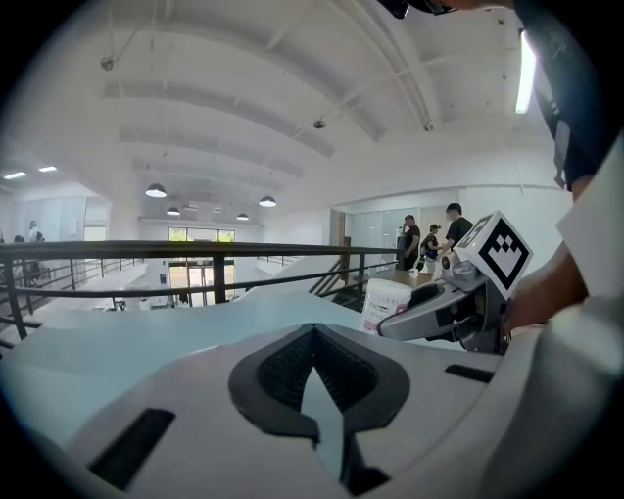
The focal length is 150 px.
Calculate the distance from the surface at x=316, y=208 to the surface at x=395, y=134.

Roughly 2.89 meters

Depth to the surface at x=249, y=174, please.

Roughly 4.44 meters

Is the camera closer to the surface at x=223, y=288 than to the surface at x=415, y=151? Yes or no?

Yes

Distance of the surface at x=297, y=153 from the lens?

Roughly 3.82 meters

